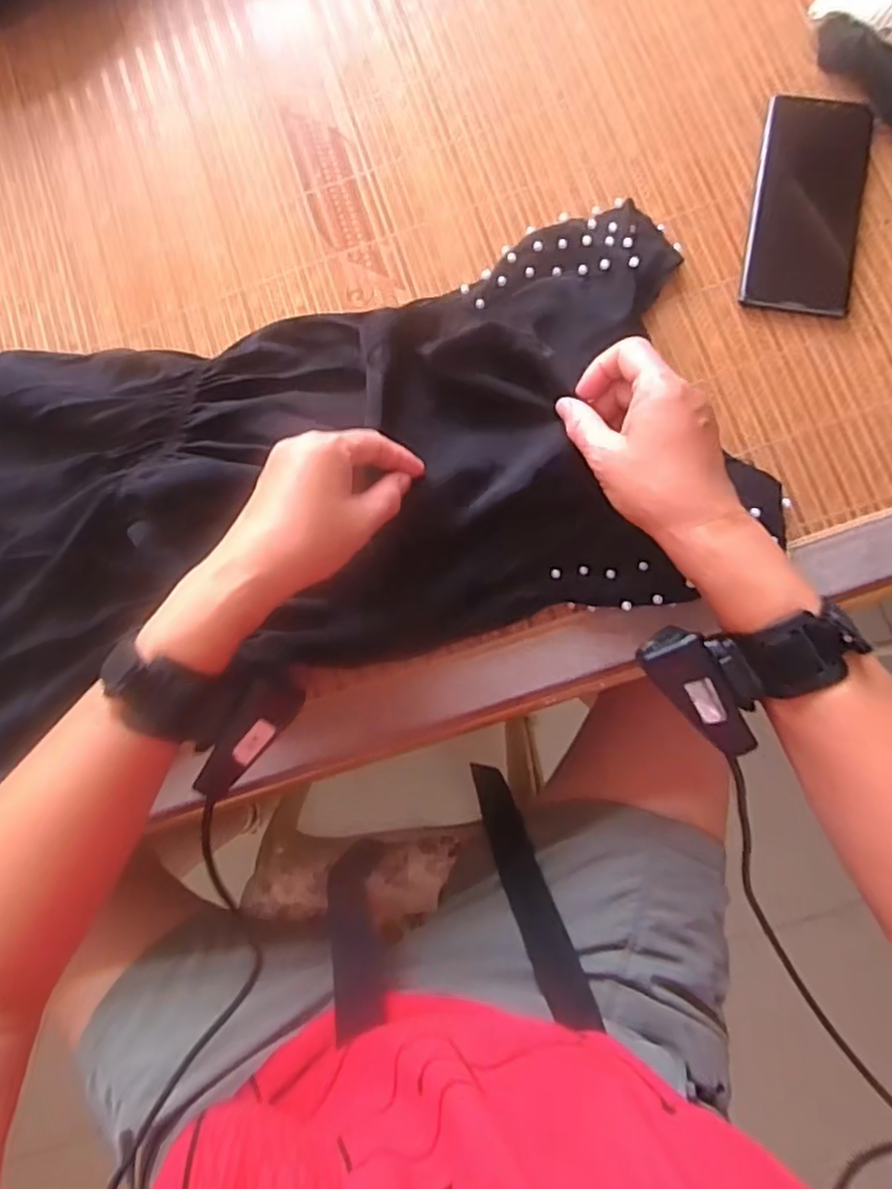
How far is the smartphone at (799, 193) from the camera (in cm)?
47.1
